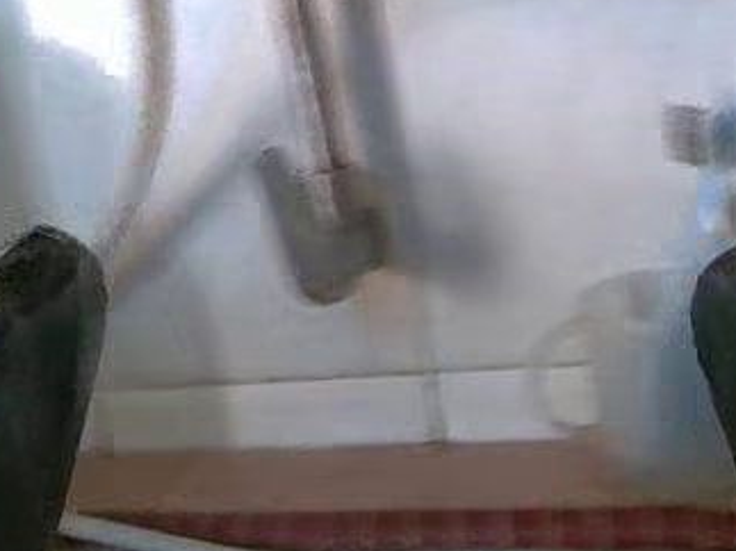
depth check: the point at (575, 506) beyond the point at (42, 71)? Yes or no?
no
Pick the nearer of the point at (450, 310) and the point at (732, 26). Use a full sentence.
Comparing the point at (450, 310) with the point at (732, 26), the nearer to the camera is the point at (732, 26).
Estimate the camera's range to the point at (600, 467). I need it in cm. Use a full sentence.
The distance between the lens and the point at (600, 467) is 40.6 centimeters.
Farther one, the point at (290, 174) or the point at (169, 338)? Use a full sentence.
Checking the point at (290, 174) against the point at (169, 338), the farther from the camera turns out to be the point at (169, 338).
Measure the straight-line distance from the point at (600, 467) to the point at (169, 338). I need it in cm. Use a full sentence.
In the real scene, the point at (600, 467) and the point at (169, 338) are separated by 21.9 centimeters, point to point.
